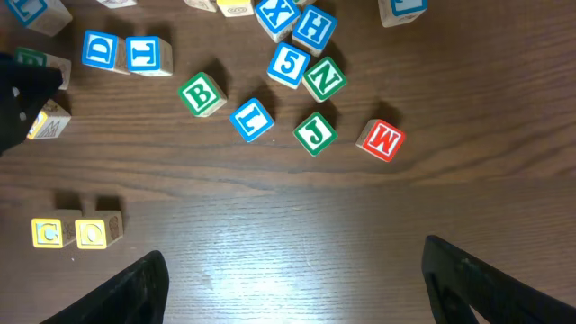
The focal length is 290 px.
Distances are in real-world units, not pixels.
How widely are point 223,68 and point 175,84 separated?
5.2 centimetres

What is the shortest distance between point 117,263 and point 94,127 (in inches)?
5.92

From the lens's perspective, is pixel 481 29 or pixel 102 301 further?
pixel 481 29

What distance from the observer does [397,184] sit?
0.301 meters

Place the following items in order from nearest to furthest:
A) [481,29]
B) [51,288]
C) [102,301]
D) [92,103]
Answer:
[102,301] < [481,29] < [92,103] < [51,288]

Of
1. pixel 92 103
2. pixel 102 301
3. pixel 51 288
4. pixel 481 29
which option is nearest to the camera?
pixel 102 301

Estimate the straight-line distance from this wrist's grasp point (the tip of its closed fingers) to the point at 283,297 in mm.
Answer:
253

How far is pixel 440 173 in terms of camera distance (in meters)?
0.298

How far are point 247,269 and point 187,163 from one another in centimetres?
13.2

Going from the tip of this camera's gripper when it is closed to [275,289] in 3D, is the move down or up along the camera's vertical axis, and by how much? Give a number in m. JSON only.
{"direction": "down", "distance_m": 0.106}

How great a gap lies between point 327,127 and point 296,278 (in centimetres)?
16.9

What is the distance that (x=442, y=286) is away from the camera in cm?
8.3

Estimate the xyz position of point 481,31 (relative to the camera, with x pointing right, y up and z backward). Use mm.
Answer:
(189, 124, -279)

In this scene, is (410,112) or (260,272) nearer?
(410,112)

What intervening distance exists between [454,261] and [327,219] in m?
0.234

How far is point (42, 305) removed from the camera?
33.1 centimetres

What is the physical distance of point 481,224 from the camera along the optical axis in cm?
30.3

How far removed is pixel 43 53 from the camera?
0.272 m

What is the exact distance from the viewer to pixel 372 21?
0.923ft

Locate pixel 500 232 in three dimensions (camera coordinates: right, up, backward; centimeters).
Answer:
(22.6, -7.6, -30.3)

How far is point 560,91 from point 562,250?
0.165m

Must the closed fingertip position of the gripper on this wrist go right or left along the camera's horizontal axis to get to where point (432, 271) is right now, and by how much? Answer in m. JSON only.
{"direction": "right", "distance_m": 0.045}

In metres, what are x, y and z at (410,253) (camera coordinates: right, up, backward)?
(0.134, -0.099, -0.309)

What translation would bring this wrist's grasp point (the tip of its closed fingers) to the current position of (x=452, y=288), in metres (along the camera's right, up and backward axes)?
(0.046, 0.000, 0.016)

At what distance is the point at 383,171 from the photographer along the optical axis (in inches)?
11.78

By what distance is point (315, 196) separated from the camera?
1.000 ft
